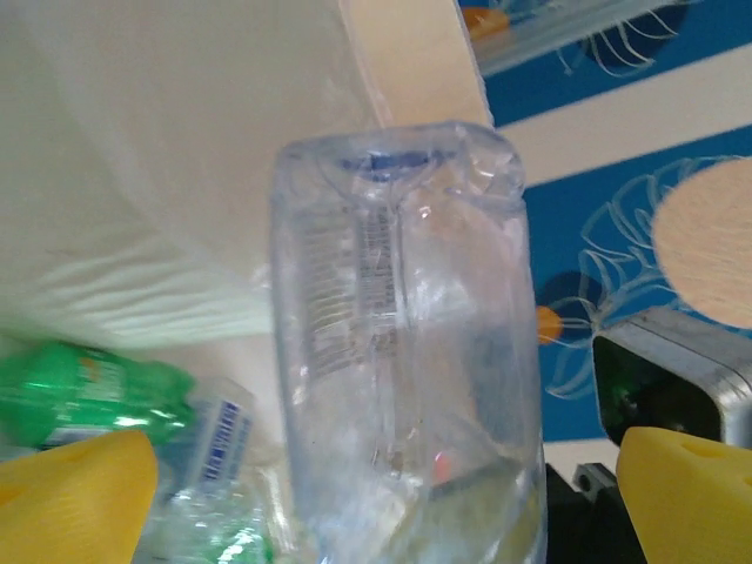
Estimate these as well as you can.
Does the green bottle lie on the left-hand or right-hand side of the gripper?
Hmm, left.

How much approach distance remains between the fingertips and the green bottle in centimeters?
Something like 14.2 cm.

